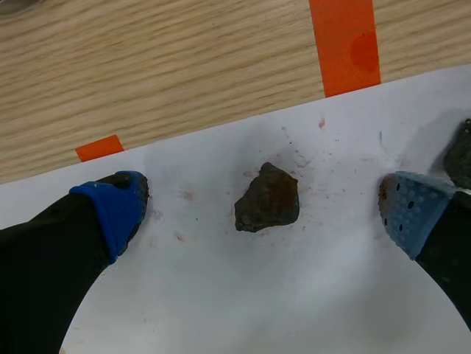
(1) Not the length, the width: how wide is the dark brown mineral seen at (268, 204) (cm)? No need to be exact. Digits only.
Solution: 2
(2) Which sits closer to the camera, the white paper sheet seen at (321, 284) or the dark brown mineral seen at (268, 204), in this frame?
Solution: dark brown mineral
